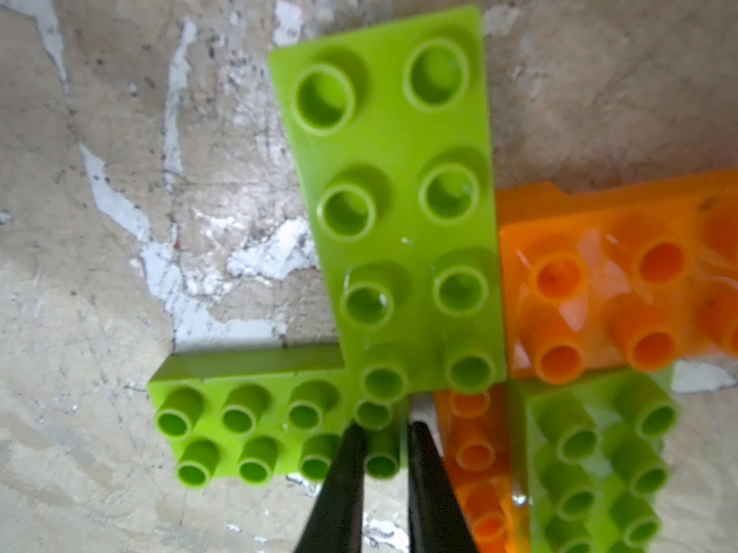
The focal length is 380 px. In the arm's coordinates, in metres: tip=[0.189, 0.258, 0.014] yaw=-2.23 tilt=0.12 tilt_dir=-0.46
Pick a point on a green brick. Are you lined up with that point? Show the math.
Green brick: pixel (382, 92)
Spot straight below the gripper: (384, 446)
Error right in the picture ≈ 0.000 m
Error up in the picture ≈ 0.078 m
Picture right, in the arm's axes = (cos(yaw), sin(yaw)) = (cos(-2.23), sin(-2.23)) = (-0.612, -0.790)
Picture up, in the arm's axes = (-sin(yaw), cos(yaw)) = (0.790, -0.612)
Move = error right × picture right + error up × picture up = 0.000 × (-0.612, -0.790) + 0.078 × (0.790, -0.612) = (0.062, -0.048) m
Goal = tip + move = (0.189, 0.258) + (0.062, -0.048) = (0.251, 0.210) m
Length of the move = √(0.062² + (-0.048)²) = 0.078 m
Lined up (within 0.02 m)? 0.078 ≥ 0.02, so no
